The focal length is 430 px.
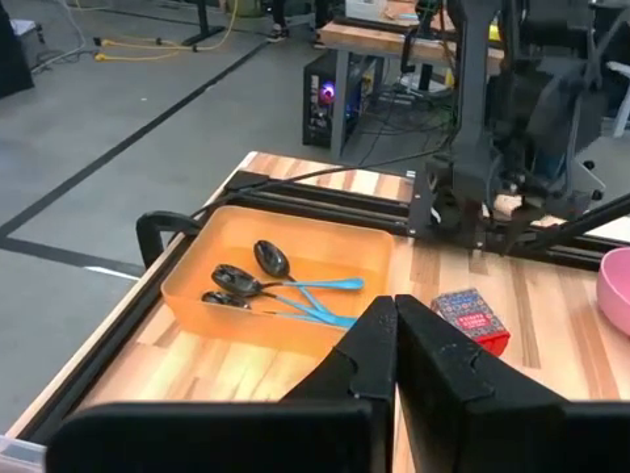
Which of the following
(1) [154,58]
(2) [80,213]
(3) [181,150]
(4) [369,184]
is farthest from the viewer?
(1) [154,58]

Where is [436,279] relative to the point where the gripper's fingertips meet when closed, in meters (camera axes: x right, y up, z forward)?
(0.160, -0.043, 0.511)

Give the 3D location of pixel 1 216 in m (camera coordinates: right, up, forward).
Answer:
(-1.470, 0.095, 2.160)

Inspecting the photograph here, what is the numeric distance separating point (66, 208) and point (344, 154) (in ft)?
4.842

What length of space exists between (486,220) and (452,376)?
67.3 cm

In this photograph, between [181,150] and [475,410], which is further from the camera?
[181,150]

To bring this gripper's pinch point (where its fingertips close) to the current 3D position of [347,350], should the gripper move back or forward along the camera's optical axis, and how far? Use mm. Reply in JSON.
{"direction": "back", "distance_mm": 34}

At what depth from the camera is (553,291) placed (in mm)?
601

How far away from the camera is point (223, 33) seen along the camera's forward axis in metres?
4.771

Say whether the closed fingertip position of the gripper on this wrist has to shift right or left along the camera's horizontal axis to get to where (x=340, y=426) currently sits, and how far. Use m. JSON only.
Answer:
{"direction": "left", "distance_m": 0.020}

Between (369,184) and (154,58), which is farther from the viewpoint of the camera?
(154,58)

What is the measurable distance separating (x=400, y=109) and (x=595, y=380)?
287.5 cm

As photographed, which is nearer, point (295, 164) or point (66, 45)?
point (295, 164)

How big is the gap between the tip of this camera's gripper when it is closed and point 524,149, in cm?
37.0

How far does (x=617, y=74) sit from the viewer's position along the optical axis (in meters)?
2.400

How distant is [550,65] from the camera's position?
35.6 centimetres

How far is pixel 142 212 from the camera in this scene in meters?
2.199

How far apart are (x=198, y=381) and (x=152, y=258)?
0.898 feet

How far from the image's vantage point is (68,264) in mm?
1902

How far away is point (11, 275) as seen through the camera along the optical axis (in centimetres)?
184.9

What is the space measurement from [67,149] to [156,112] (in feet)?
2.217

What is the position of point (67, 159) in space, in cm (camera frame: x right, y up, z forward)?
(-140.9, 44.0, 258.8)

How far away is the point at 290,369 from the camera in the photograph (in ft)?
1.628

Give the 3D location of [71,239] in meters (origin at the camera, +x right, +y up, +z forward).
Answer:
(-1.089, -0.016, 2.029)

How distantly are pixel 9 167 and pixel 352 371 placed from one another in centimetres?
298.1

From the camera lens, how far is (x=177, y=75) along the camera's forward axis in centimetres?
371.8

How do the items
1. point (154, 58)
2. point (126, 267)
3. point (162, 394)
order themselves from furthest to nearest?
point (154, 58), point (126, 267), point (162, 394)
